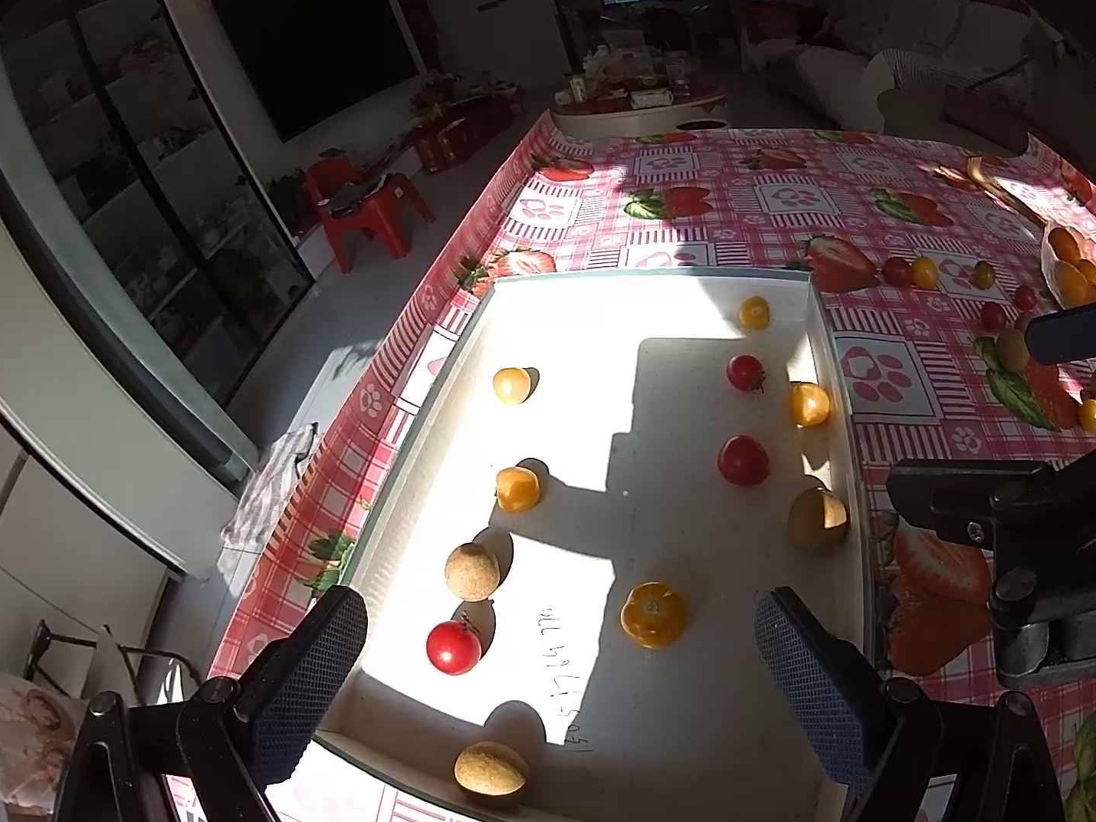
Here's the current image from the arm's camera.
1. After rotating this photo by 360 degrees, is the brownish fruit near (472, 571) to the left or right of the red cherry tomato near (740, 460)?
left
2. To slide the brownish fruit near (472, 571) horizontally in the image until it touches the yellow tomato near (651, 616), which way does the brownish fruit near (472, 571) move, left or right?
right
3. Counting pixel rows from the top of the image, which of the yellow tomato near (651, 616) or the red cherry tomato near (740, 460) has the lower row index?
the red cherry tomato
